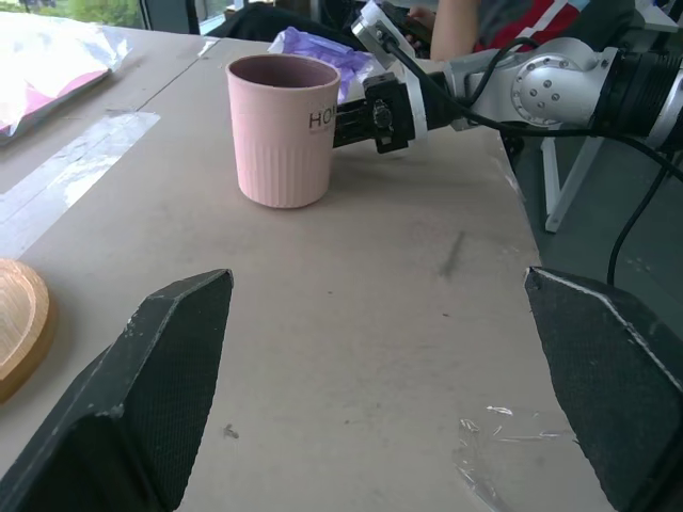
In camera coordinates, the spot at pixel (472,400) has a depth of 9.1 inches.
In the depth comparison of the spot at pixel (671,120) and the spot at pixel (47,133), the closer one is the spot at pixel (671,120).
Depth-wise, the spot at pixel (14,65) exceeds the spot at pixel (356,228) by 4.5 inches.
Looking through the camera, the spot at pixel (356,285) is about 11.2 inches away.
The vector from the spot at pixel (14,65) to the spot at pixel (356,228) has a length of 16.6 inches.
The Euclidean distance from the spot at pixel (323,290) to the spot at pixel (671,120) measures 11.1 inches.
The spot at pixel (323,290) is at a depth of 11.0 inches.
